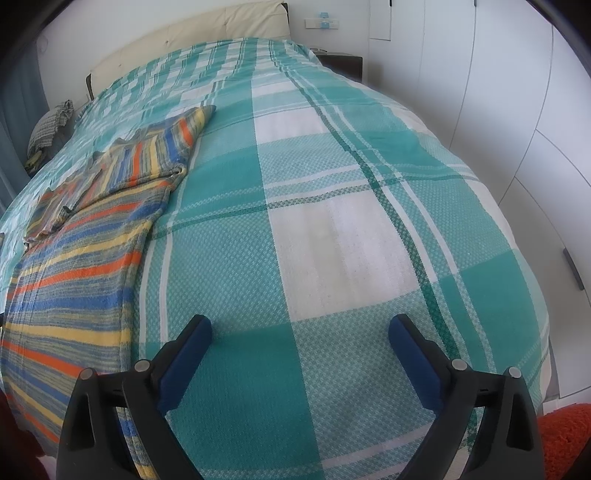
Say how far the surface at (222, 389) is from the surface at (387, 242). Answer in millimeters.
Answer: About 120 millimeters.
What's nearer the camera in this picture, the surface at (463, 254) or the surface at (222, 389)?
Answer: the surface at (222, 389)
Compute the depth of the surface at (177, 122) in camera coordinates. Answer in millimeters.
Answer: Roughly 272 millimeters from the viewpoint.
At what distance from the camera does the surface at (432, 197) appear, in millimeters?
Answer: Close to 145 millimeters.
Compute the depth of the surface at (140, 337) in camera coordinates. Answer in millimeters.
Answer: It's 104 millimeters away.
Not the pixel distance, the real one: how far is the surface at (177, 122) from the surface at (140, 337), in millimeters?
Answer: 317 millimeters
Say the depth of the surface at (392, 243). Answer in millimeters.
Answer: Somewhere near 127 millimeters.
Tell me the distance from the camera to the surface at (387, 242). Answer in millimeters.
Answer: The depth is 127 millimeters.
